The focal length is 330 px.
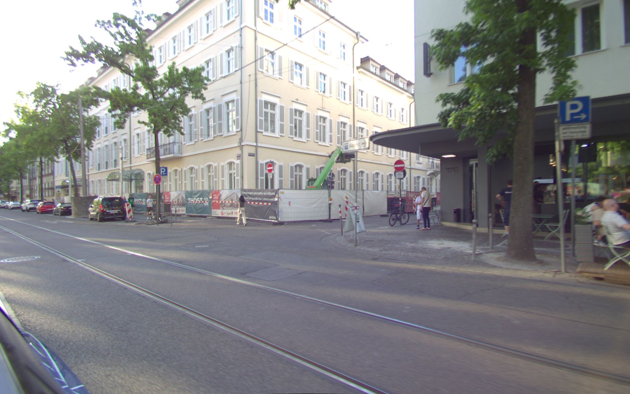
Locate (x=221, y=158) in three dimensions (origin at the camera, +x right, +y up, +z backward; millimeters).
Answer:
(-6271, 2597, -23104)

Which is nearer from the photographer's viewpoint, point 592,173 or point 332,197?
point 592,173

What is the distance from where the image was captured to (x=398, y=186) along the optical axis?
1441 inches

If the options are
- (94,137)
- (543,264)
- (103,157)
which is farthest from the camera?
(103,157)

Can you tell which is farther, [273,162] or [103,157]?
[103,157]

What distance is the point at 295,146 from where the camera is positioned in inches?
965

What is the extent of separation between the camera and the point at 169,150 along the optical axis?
28.1 meters

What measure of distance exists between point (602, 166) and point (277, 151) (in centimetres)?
1745

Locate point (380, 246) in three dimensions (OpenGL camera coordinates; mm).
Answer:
(2130, -1481, -9862)

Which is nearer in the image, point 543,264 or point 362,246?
point 543,264

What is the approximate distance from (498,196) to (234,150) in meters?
16.4

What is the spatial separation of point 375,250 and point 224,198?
579 inches

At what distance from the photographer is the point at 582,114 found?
24.0 ft

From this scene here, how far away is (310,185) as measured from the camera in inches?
909

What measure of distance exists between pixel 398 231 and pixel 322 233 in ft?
10.5

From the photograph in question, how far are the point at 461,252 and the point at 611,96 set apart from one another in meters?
4.93

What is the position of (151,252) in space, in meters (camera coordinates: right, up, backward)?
(-4.62, -1.60, -9.53)

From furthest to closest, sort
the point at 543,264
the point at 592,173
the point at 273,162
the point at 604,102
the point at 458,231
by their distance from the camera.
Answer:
the point at 273,162
the point at 458,231
the point at 592,173
the point at 604,102
the point at 543,264

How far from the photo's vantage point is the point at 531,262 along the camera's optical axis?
23.4 ft

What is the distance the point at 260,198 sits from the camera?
62.8 feet

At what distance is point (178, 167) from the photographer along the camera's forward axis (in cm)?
2729

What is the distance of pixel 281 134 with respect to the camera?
76.6 ft

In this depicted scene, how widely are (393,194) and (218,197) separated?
20.4 metres
